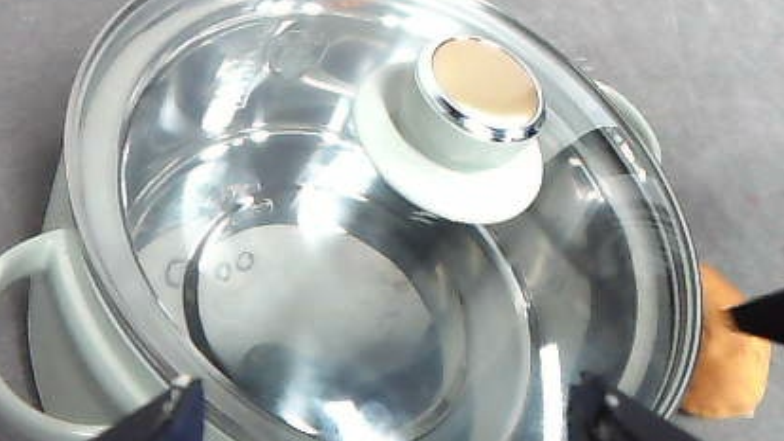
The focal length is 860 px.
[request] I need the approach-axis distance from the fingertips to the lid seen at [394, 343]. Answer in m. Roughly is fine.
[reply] around 0.26m
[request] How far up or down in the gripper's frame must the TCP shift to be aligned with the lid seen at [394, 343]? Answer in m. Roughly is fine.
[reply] 0.13m down
